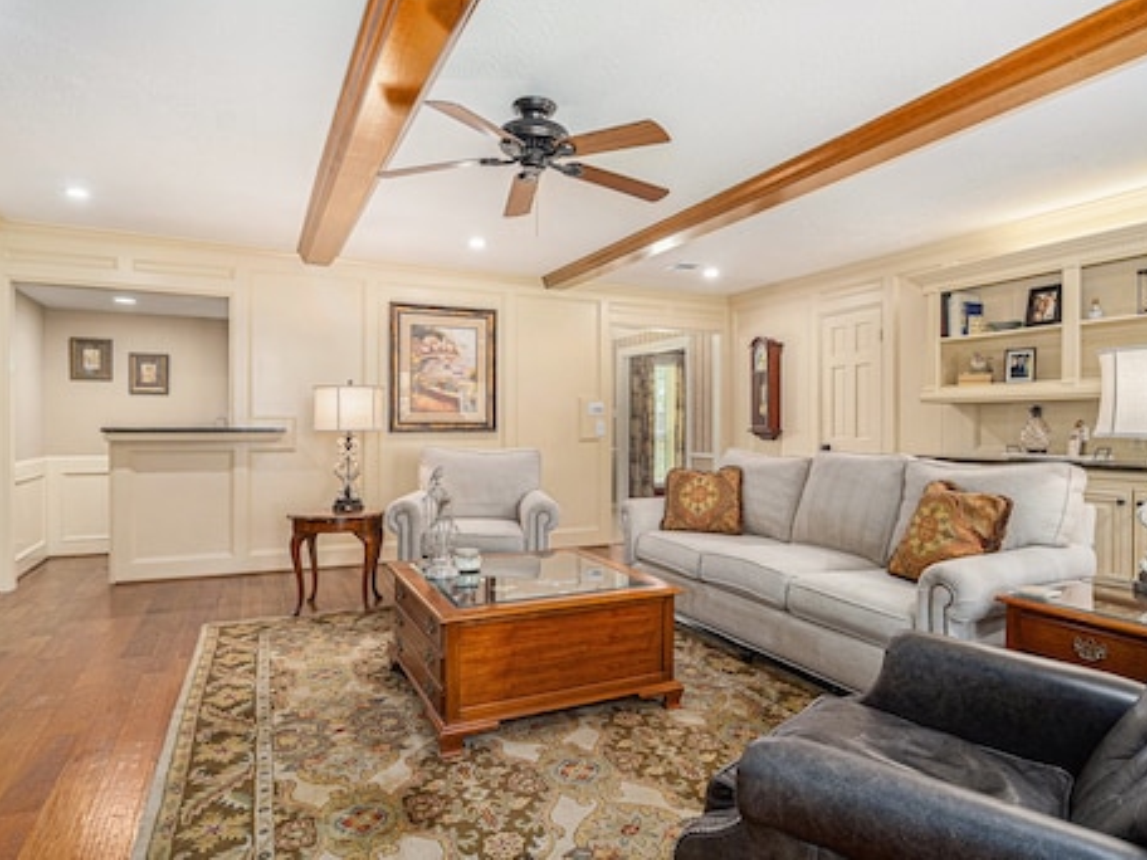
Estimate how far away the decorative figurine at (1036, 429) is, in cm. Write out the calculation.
Opposite edges: (1036, 404), (1034, 454)
Actual span ≈ 30.1 cm
Span in pixels = √((1036 - 1034)² + (454 - 404)²) = 50 px
Focal length ≈ 740 px
Depth = focal length × actual span / span in pixels = 740 × 30.1 / 50 = 445.5 cm
